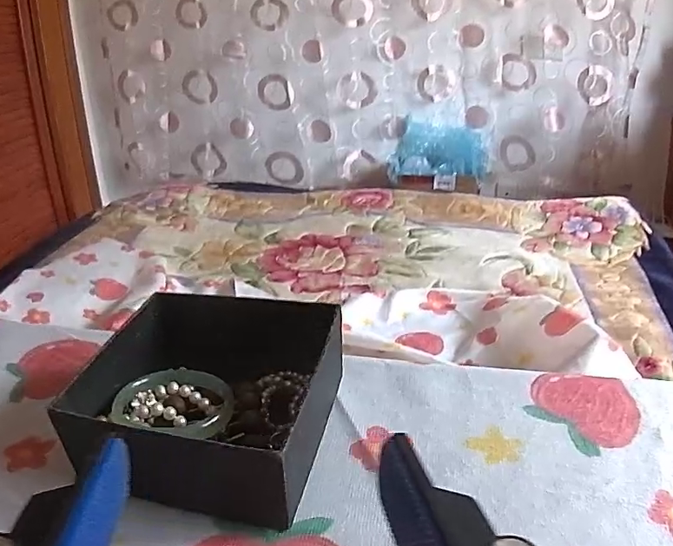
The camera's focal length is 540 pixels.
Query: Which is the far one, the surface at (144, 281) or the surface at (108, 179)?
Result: Looks like the surface at (108, 179).
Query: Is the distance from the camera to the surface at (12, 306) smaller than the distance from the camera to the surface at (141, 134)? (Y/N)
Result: Y.
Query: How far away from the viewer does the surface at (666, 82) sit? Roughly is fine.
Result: About 174 cm from the camera.
